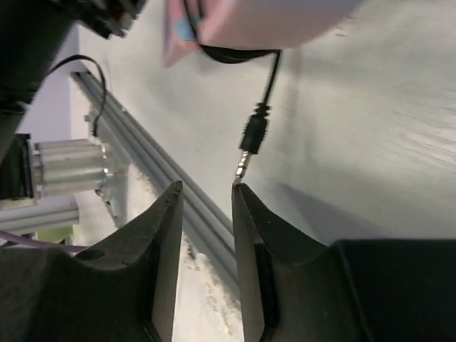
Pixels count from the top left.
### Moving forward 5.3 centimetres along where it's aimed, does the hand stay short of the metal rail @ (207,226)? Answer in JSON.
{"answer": false}

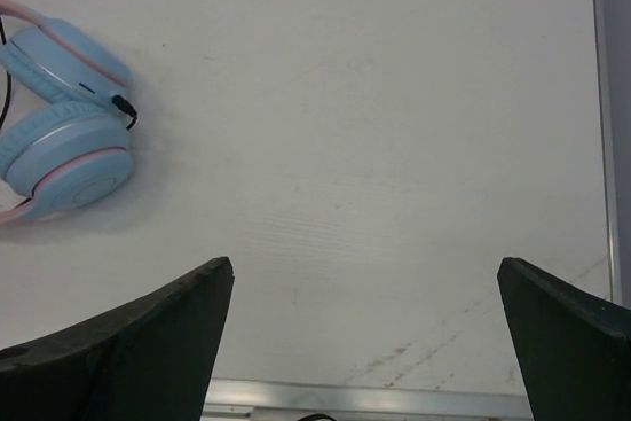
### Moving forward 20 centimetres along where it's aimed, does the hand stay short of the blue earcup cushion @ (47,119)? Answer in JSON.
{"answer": false}

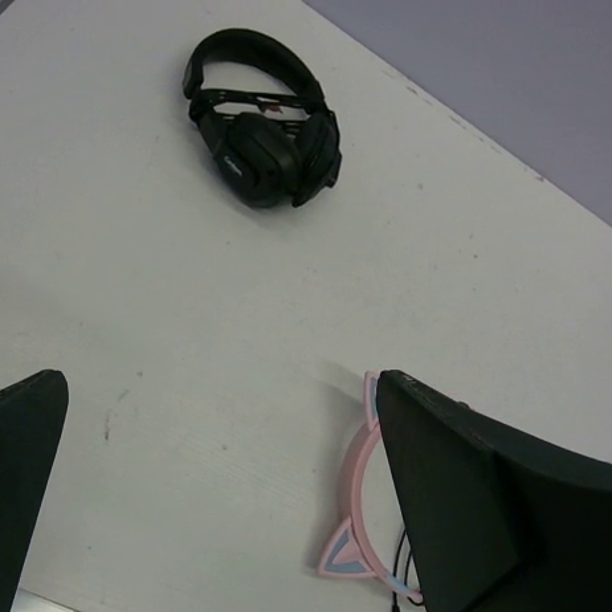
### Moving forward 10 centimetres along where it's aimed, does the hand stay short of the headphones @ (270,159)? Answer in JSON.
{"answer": true}

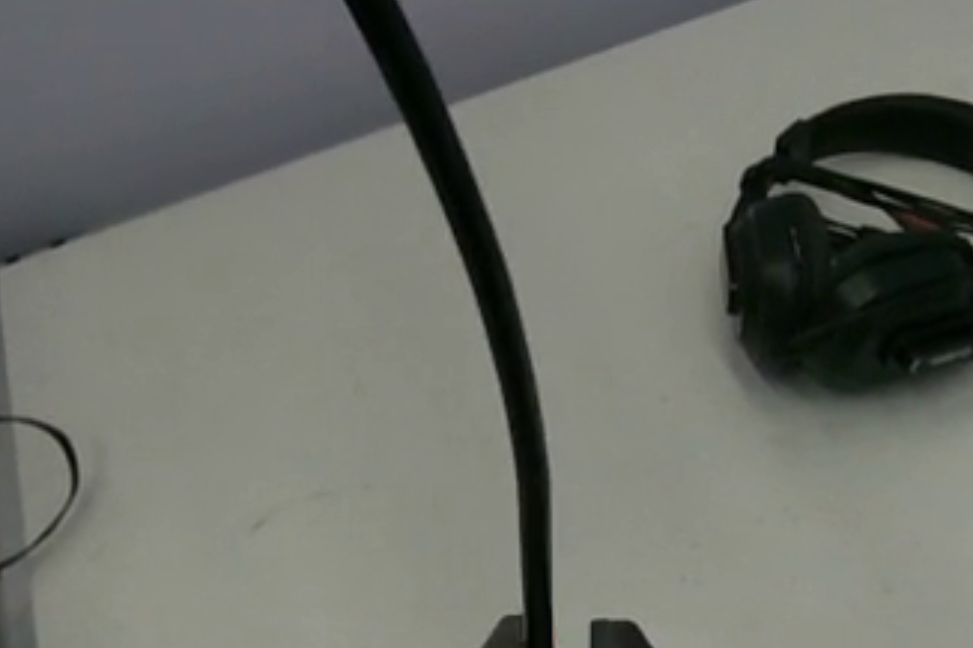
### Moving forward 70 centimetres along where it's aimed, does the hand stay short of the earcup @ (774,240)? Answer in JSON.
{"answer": false}

